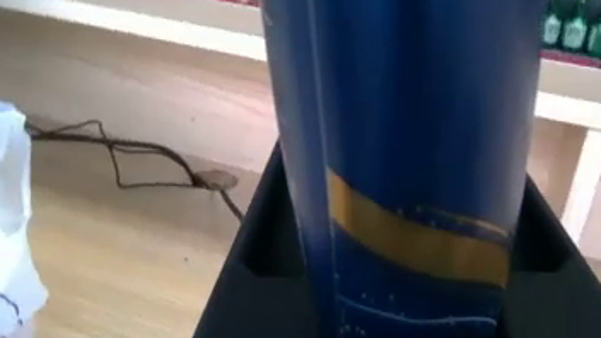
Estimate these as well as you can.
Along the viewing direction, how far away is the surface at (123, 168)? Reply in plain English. The range from the camera to the surface at (123, 168) is 622 mm.
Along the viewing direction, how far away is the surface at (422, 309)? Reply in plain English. The camera sees the surface at (422, 309) at a depth of 62 mm.
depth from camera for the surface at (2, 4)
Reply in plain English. The surface at (2, 4) appears at a camera distance of 553 mm.
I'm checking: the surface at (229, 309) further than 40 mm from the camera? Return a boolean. True
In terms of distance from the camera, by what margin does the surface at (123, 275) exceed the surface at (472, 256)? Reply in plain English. The depth gap between the surface at (472, 256) and the farther surface at (123, 275) is 400 mm.
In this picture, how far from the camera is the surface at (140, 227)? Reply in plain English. The estimated depth of the surface at (140, 227) from the camera is 525 mm.
